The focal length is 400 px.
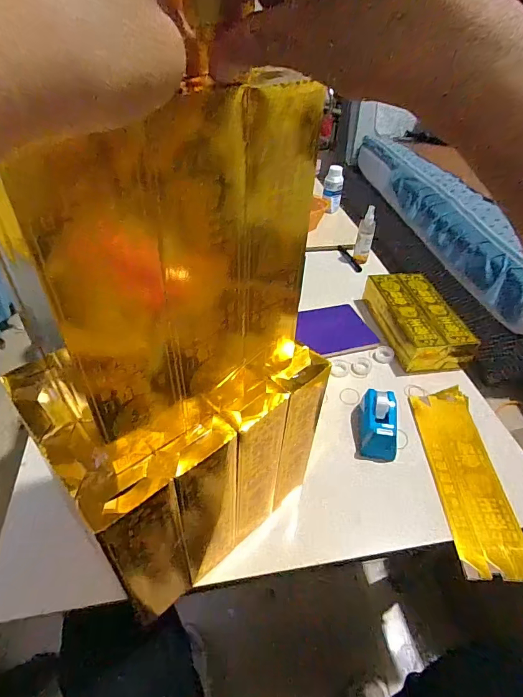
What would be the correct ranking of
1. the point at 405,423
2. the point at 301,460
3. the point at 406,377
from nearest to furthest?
the point at 301,460 → the point at 405,423 → the point at 406,377

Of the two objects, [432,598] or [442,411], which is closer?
[442,411]

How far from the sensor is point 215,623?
3.021ft

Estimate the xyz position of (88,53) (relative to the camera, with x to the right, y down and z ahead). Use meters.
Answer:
(-0.050, -0.086, 0.117)

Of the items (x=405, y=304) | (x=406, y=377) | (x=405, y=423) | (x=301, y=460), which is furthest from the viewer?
(x=405, y=304)

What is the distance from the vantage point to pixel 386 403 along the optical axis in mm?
656

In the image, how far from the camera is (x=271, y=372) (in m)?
0.416

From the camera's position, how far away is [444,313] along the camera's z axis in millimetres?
838

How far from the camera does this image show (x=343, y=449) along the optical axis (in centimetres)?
66.0

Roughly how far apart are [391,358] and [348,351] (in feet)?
0.279

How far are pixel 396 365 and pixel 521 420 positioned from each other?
3.111 feet

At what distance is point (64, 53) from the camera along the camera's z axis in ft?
0.369

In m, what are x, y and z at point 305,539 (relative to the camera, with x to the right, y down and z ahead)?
(0.062, 0.270, 0.567)

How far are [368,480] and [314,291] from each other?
501 millimetres

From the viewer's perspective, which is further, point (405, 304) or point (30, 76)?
point (405, 304)

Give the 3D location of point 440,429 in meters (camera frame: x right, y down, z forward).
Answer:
(0.307, 0.138, 0.691)

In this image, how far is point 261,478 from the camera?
46.4 cm

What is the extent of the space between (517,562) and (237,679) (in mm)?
658

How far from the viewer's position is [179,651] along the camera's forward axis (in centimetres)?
58.0

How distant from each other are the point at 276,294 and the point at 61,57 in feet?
0.833

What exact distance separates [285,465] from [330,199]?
1031 millimetres

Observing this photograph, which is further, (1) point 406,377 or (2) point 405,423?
(1) point 406,377

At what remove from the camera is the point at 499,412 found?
1.516 metres
